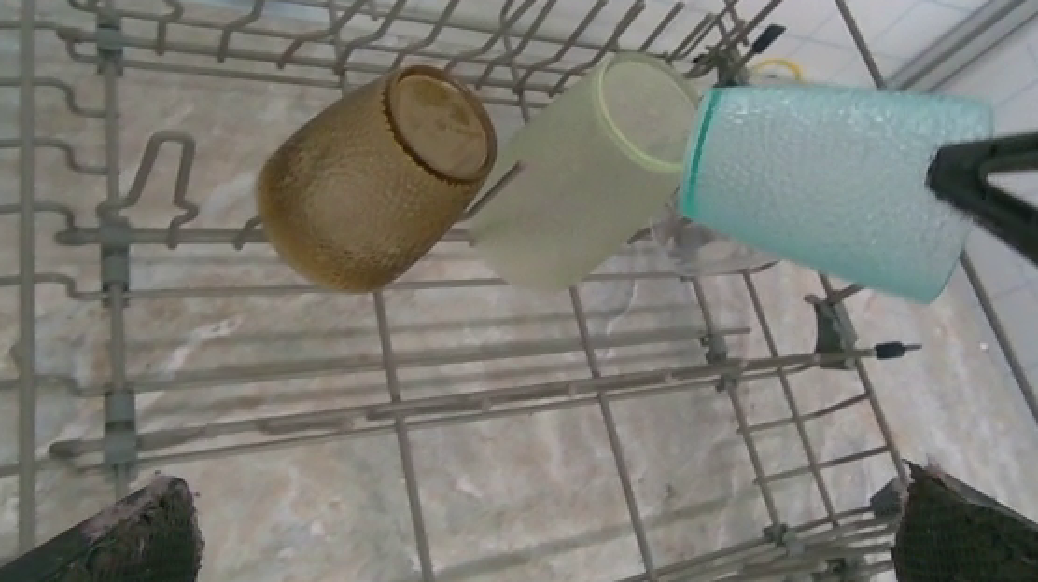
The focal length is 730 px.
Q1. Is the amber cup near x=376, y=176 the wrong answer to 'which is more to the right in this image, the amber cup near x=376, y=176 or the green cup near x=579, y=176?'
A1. yes

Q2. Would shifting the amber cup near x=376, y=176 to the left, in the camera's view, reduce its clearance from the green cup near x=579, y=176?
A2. no

